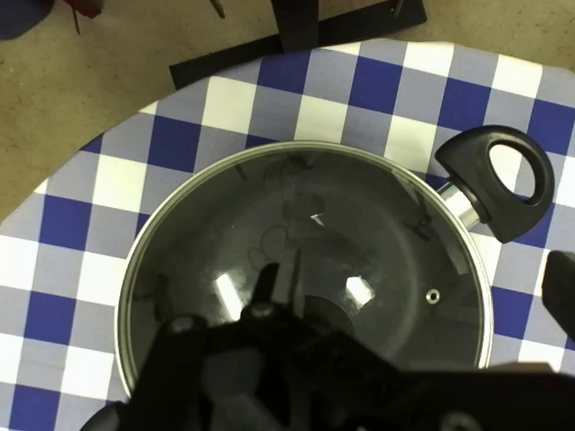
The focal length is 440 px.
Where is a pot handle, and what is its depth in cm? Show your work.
Location: (510, 213)
Edge pixels: (453, 137), (544, 214)
Apparent size = √((544 − 453)² + (214 − 137)²) = 119 px
Real size ≈ 7.8 cm
Distance = focal length × real size / apparent size = 440 × 7.8 / 119 = 28.8 cm
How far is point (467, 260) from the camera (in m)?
0.296
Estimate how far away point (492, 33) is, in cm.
112.6
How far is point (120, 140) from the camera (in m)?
0.382
